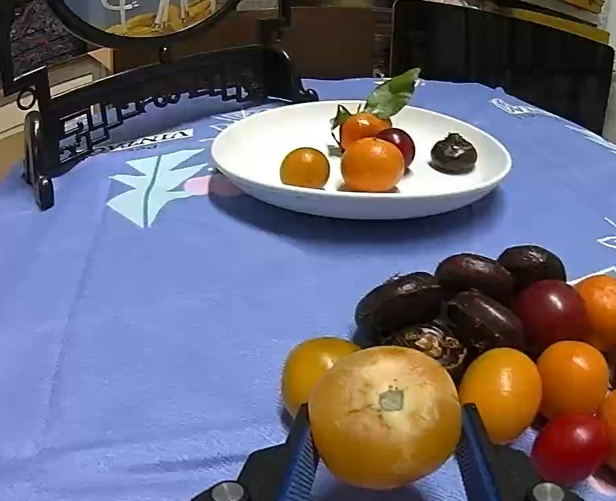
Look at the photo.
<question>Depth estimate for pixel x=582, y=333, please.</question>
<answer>16.2 cm</answer>
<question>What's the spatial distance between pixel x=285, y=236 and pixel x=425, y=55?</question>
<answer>117.4 cm</answer>
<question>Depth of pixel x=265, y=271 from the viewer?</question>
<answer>24.7 cm</answer>
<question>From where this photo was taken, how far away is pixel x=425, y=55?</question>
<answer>119.8 cm</answer>
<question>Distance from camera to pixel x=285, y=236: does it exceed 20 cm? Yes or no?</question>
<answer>yes</answer>
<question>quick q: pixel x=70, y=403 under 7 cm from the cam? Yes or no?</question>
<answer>no</answer>
